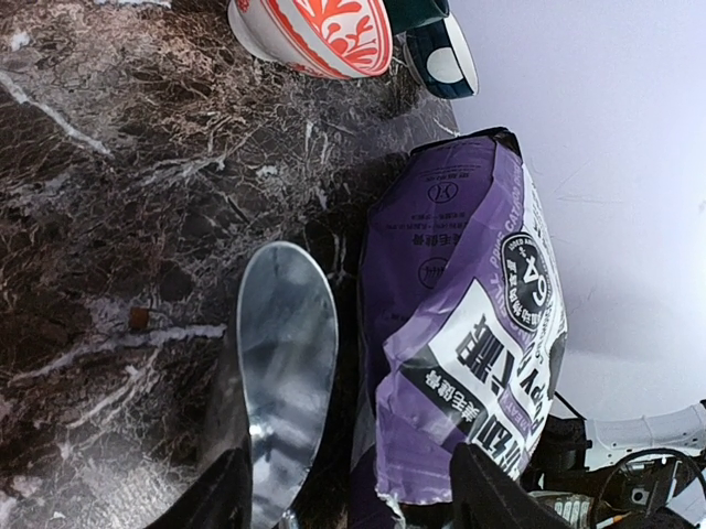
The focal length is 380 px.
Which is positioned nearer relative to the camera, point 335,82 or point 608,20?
point 335,82

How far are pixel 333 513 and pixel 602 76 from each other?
661 mm

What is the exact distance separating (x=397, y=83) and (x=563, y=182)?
361mm

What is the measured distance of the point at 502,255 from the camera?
7.92 inches

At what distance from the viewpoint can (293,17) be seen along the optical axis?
132mm

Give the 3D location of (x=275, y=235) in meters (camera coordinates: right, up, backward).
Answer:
(-0.035, 0.016, -0.193)

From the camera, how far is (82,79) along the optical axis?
109 millimetres

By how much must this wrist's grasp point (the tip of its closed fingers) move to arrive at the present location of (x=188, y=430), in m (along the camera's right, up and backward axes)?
(-0.066, -0.013, -0.044)

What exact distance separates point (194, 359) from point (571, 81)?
0.633 meters

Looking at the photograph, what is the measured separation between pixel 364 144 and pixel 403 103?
0.115 meters

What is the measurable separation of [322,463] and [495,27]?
0.650m

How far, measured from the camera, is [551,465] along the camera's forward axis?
42.2 cm

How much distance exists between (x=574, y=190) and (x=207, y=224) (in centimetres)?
58.8

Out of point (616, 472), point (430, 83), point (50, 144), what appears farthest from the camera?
point (616, 472)

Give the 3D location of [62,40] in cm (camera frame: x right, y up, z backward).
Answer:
(-10.8, 8.7, -9.9)

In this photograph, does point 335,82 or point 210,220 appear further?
point 335,82

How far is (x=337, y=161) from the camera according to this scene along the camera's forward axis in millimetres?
247

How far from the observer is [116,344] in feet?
0.384

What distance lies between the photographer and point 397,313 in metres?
0.192

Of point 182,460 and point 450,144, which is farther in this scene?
point 450,144

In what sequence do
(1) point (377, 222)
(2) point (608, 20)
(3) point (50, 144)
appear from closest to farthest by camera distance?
1. (3) point (50, 144)
2. (1) point (377, 222)
3. (2) point (608, 20)

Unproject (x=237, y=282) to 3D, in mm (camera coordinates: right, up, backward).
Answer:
(-48, -8, -169)

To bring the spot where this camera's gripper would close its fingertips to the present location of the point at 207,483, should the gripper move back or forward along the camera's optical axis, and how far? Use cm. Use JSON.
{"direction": "back", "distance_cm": 2.3}

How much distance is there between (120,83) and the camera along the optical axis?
12.3 cm

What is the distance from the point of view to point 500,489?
0.065m

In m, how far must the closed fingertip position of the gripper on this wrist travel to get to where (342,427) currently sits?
0.136

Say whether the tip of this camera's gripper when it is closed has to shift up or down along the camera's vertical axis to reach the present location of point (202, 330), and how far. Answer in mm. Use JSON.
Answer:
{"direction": "up", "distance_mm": 27}
